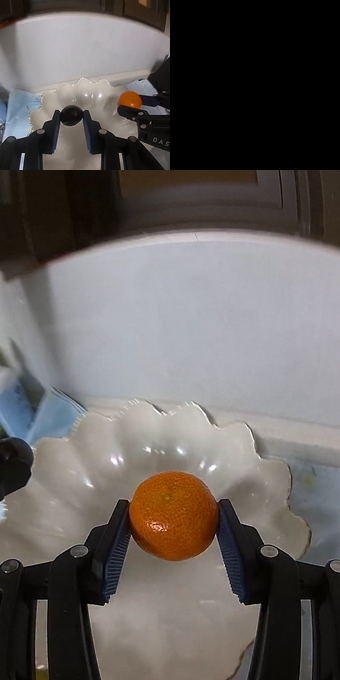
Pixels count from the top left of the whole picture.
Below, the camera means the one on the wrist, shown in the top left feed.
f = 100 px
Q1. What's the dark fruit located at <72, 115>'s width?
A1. 28 millimeters

